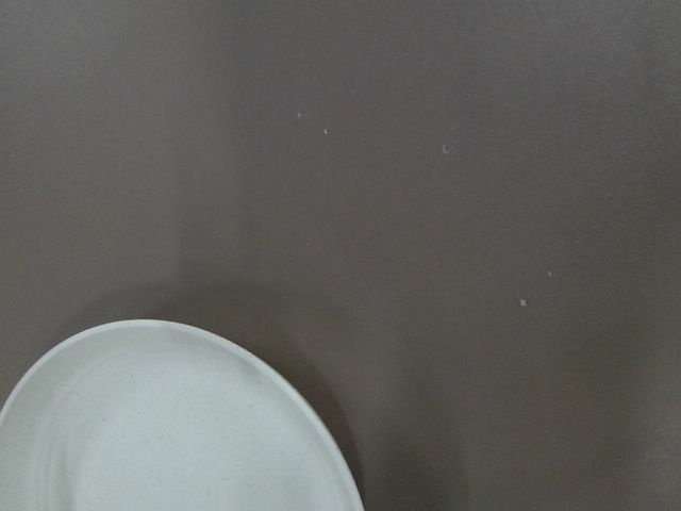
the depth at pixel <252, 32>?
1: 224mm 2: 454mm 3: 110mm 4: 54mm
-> 1
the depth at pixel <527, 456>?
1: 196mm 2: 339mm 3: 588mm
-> 1
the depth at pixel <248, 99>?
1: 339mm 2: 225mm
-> 2
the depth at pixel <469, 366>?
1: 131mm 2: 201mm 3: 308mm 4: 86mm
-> 2
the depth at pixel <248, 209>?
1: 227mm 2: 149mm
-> 1
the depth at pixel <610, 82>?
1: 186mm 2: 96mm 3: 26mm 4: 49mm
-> 1
